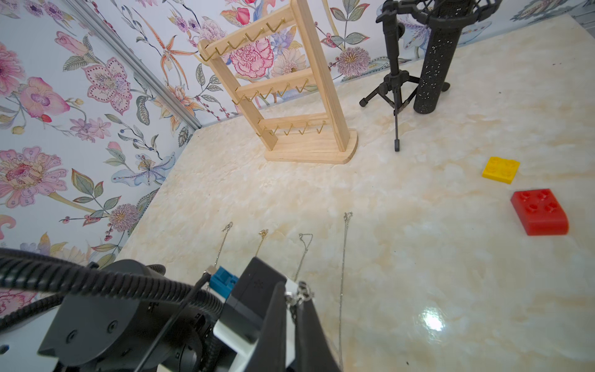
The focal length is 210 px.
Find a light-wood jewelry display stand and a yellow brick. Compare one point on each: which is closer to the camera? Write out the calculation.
Light-wood jewelry display stand: at (317, 145), depth ~ 49.6 cm
Yellow brick: at (500, 168), depth ~ 29.5 cm
Compare the depths: 29.5 < 49.6
Closer: yellow brick
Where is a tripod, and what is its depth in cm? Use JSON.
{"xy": [393, 28], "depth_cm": 32.4}
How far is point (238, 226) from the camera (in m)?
0.485
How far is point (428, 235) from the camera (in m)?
0.300
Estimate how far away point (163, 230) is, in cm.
61.9
